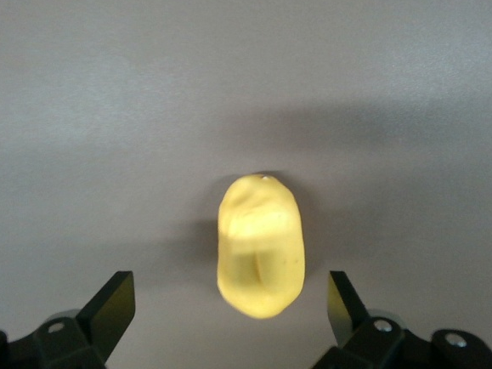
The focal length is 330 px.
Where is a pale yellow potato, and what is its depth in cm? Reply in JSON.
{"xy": [260, 232], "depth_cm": 18.9}
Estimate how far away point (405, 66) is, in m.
0.213
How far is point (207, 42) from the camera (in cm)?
21.3
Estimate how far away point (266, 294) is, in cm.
19.5
